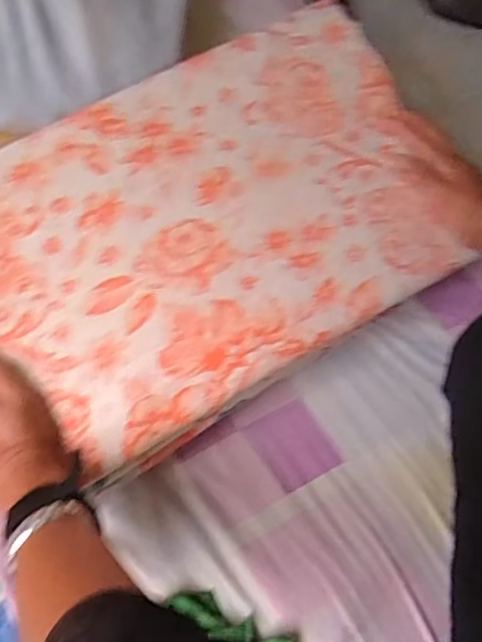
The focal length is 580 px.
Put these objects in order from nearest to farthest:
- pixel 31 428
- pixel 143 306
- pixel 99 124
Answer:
1. pixel 31 428
2. pixel 143 306
3. pixel 99 124

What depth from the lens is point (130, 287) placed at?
485 mm

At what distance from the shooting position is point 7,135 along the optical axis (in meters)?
0.575

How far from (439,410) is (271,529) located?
19.2cm

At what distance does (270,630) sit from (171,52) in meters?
0.529

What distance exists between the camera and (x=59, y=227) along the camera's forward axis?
0.494 m

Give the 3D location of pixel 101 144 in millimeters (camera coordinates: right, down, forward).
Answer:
(-126, -158, 523)

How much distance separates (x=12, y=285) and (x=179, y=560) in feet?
0.888

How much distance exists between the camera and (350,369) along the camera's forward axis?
567 millimetres

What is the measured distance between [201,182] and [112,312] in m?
0.147

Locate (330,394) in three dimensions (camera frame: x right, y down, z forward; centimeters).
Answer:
(8.4, 7.0, 55.3)

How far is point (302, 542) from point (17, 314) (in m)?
0.311

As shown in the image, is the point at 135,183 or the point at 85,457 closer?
the point at 85,457

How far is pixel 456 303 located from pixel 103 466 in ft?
1.292

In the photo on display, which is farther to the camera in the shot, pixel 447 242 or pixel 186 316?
pixel 447 242

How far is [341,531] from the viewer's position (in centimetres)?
50.1

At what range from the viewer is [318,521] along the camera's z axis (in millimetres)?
502

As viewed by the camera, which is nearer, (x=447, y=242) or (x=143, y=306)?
(x=143, y=306)

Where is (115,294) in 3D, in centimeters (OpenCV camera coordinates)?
(-10.6, -2.2, 48.1)

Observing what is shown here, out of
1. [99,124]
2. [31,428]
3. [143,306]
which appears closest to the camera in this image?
[31,428]

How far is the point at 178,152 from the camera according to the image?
53.7 centimetres

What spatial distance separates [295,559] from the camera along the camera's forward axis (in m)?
0.485

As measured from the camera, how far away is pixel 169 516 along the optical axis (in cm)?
49.0
